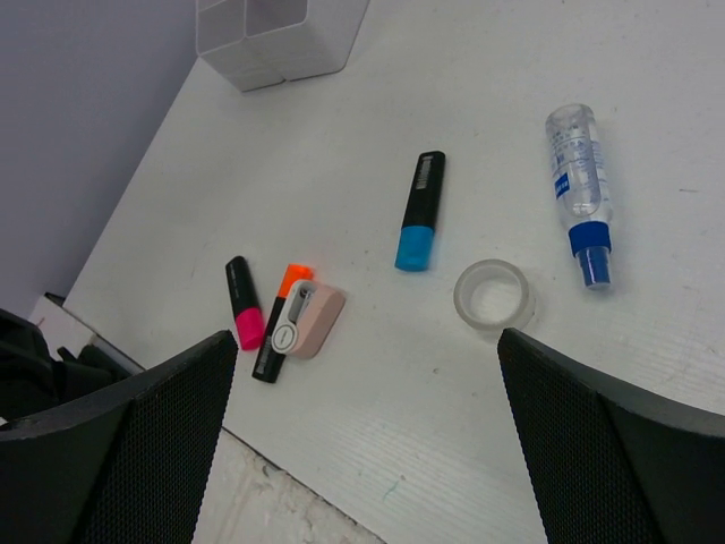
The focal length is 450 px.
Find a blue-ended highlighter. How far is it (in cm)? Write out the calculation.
Position in the image: (420, 211)
Opposite edges: (406, 208), (437, 214)
Size in pixels = sqrt((437 - 406)^2 + (214 - 208)^2) = 32 px
Physical size: about 2.5 cm
Depth = focal length * physical size / size in pixels = 450 * 2.5 / 32 = 35.2 cm
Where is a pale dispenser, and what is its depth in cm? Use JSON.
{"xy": [308, 320], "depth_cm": 35.7}
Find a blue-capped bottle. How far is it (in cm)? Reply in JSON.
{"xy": [580, 193], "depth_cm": 27.4}
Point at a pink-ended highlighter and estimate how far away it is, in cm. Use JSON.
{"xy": [242, 302], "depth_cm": 41.7}
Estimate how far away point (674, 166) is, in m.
0.279
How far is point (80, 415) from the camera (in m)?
0.081
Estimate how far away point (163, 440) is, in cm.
9.9
